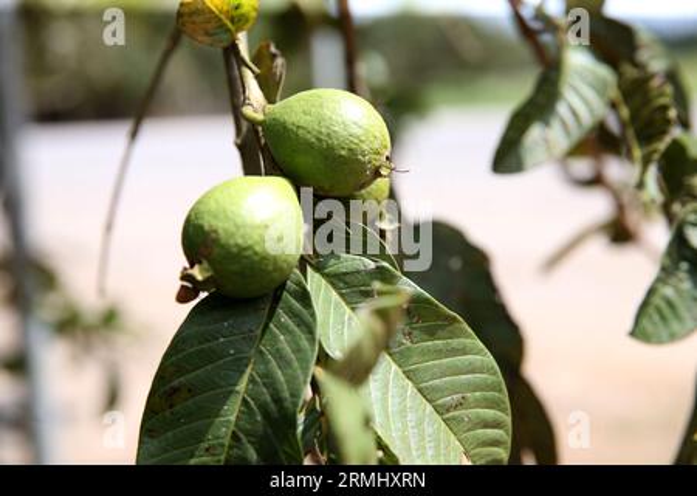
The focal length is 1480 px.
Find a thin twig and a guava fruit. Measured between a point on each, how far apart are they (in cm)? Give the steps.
Thin twig: pixel (129, 154), depth ≈ 62.8 cm
Guava fruit: pixel (329, 141), depth ≈ 49.8 cm
Difference in the image plane ≈ 8.7 cm
Depth difference = 62.8 - 49.8 = 13.0 cm
Total distance = √(difference in the image plane² + depth difference²) = √(8.7² + 13.0²) = 15.6 cm
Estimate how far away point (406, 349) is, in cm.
50.4
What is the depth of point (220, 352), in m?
0.491
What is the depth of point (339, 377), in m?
0.444
